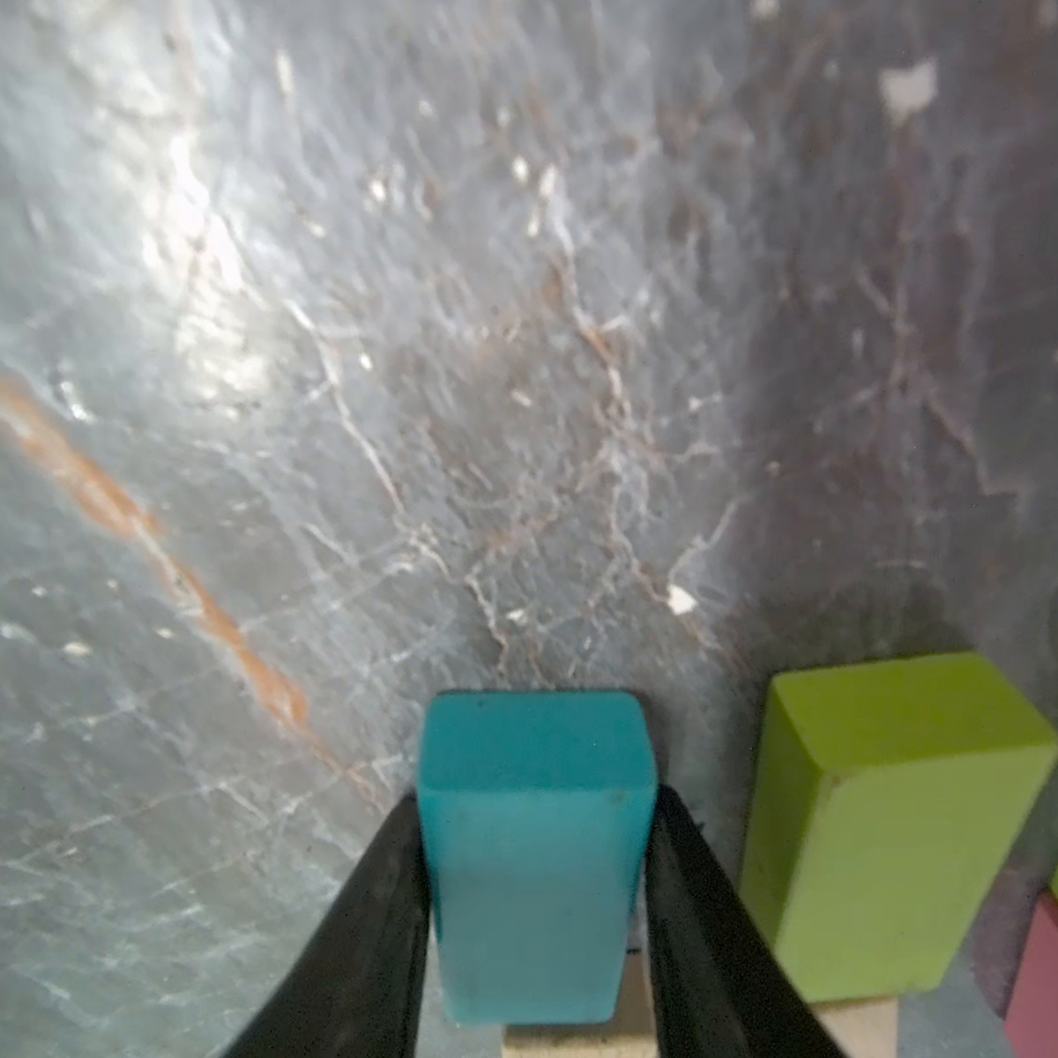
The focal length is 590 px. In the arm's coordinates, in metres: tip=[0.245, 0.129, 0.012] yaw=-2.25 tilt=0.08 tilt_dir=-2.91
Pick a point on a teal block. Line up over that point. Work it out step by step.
Teal block: at (530, 880)
Where the gripper would land: (533, 850)
Offset right in the image ~ -0.001 m
Offset up in the image ~ 0.009 m (as if seen from straight overhead; perspective puts the point's pixel below the landing spot)
Image right, in the arm's axes = (cos(yaw), sin(yaw)) = (cos(-2.25), sin(-2.25)) = (-0.628, -0.778)
Image up, in the arm's axes = (-sin(yaw), cos(yaw)) = (0.778, -0.628)
Move = offset right * image right + offset up * image up = -0.001 * (-0.628, -0.778) + 0.009 * (0.778, -0.628) = (0.008, -0.005) m
Goal = tip + move = (0.245, 0.129) + (0.008, -0.005) = (0.253, 0.124) m
Length of the move = sqrt(0.008**2 + (-0.005)**2) = 0.009 m
Lined up before the move (within 0.02 m)? 0.009 < 0.02, so yes
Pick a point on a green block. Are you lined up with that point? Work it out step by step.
Green block: at (888, 826)
Where the gripper would land: (533, 850)
Offset right in the image ~ 0.044 m
Offset up in the image ~ 0.022 m
Image right, in the arm's axes = (cos(yaw), sin(yaw)) = (cos(-2.25), sin(-2.25)) = (-0.628, -0.778)
Image up, in the arm's axes = (-sin(yaw), cos(yaw)) = (0.778, -0.628)
Move = offset right * image right + offset up * image up = 0.044 * (-0.628, -0.778) + 0.022 * (0.778, -0.628) = (-0.011, -0.048) m
Goal = tip + move = (0.245, 0.129) + (-0.011, -0.048) = (0.234, 0.081) m
Length of the move = sqrt((-0.011)**2 + (-0.048)**2) = 0.049 m
Lined up (within 0.02 m)? 0.049 >= 0.02, so no
